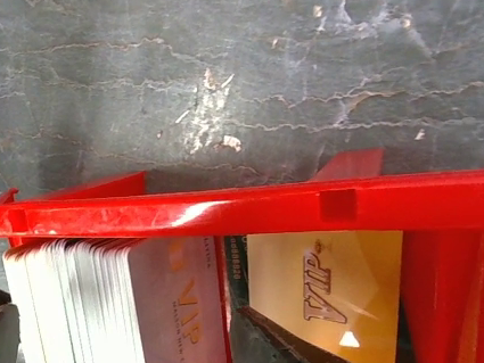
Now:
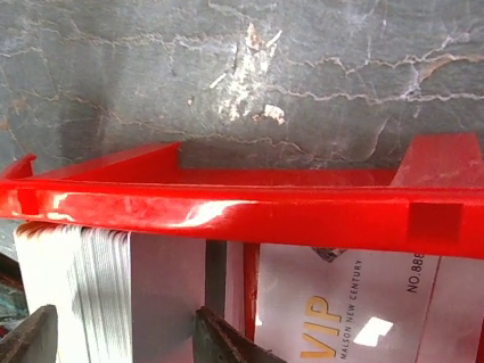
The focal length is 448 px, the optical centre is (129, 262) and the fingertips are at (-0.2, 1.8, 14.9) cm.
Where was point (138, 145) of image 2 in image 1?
[114, 174]
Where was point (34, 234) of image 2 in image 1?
[21, 256]
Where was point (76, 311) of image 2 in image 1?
[65, 321]
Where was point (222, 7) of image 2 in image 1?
[183, 55]
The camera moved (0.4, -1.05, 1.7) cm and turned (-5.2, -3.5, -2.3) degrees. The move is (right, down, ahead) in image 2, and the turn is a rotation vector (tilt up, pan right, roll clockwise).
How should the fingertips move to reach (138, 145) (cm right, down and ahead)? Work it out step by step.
Match in image 1: (114, 174)
Lens distortion: small
Without the rotation = (114, 174) rotated by (5.2, 3.5, 2.3) degrees = (146, 131)
Disparity in y = 131 − 145 = -14 px
Pixels from centre = 131 − 262 = -131 px
Depth = (focal length × move down − pixels from centre × move ahead) ÷ disparity = (448 × (-1.05) − (-131) × 1.7) ÷ (-14) = (-470.4 − (-222.7)) ÷ (-14) = -247.7 ÷ (-14) = 17.7 cm
Right of the camera = (x − centre x) × depth ÷ focal length = (138 − 129) × 17.7 ÷ 448 = 0.4 cm
Down from the camera = (y − centre y) × depth ÷ focal length = (145 − 262) × 17.7 ÷ 448 = -4.6 cm
Offset = (right, down, depth) − fingertips = (0.4, -4.6, 17.7) − (-0.2, 1.8, 14.9) = (0.6, -6.4, 2.8) cm
Would closing now pinch that exact spot? no
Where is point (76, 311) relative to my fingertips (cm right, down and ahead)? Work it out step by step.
Match in image 1: (65, 321)
Lens distortion: small
Without the rotation = (65, 321) rotated by (5.2, 3.5, 2.3) degrees = (92, 278)
Disparity in y = 278 − 311 = -33 px
Pixels from centre = 278 − 262 = 16 px
Depth = (focal length × move down − pixels from centre × move ahead) ÷ disparity = (448 × (-1.05) − 16 × 1.7) ÷ (-33) = (-470.4 − 27.2) ÷ (-33) = -497.6 ÷ (-33) = 15.1 cm
Right of the camera = (x − centre x) × depth ÷ focal length = (76 − 129) × 15.1 ÷ 448 = -1.8 cm
Down from the camera = (y − centre y) × depth ÷ focal length = (311 − 262) × 15.1 ÷ 448 = 1.7 cm
Offset = (right, down, depth) − fingertips = (-1.8, 1.7, 15.1) − (-0.2, 1.8, 14.9) = (-1.6, -0.1, 0.2) cm
Would closing now pinch that exact spot? yes
